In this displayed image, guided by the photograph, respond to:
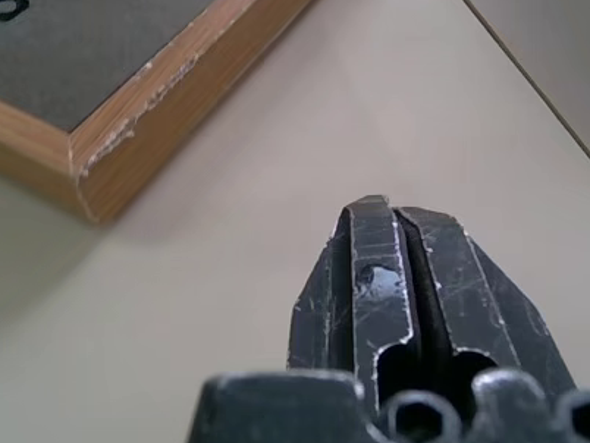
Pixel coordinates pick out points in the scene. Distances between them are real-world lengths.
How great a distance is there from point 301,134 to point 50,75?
74 mm

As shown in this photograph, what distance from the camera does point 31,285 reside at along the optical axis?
6.22 inches

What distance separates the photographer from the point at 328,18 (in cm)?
22.1

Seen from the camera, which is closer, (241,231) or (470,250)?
(470,250)

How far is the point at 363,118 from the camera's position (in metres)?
0.192

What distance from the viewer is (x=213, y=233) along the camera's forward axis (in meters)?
0.167

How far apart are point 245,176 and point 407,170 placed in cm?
5.0

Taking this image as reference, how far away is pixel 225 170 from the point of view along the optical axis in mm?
179

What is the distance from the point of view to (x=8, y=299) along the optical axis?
0.156m

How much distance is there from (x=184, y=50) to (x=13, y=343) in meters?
0.091

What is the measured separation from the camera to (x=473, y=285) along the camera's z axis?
6.9cm

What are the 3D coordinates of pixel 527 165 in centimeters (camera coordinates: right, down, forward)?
(7.6, -1.8, 18.2)

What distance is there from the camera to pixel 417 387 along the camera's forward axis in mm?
65

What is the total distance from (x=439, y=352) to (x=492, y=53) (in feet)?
0.579

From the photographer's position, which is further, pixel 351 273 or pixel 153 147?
pixel 153 147

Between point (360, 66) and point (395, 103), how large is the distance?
22mm

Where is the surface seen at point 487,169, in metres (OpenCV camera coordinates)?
(0.062, -0.017, 0.180)

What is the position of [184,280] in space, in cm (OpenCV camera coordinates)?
(-2.9, 1.6, 15.8)

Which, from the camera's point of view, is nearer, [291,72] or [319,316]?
[319,316]

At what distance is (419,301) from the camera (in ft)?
0.232

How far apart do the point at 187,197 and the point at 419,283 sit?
0.113 meters
